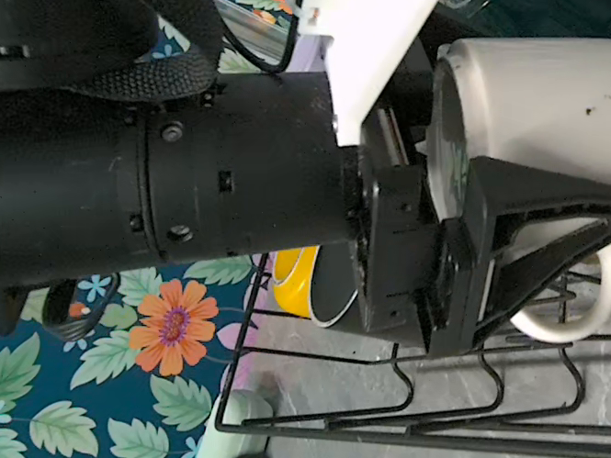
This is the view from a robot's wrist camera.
From this vantage point, how far off is the plain white mug at (568, 113) (centimetres)? Roughly is fine. 20 centimeters
how far away is the spot at pixel (480, 187) from the camera in this shot
I need it in centimetres. Roughly is fine. 17 centimeters
How far is the spot at pixel (170, 72) from me, looking through this camera (centimetres)? Roughly is fine. 21 centimeters
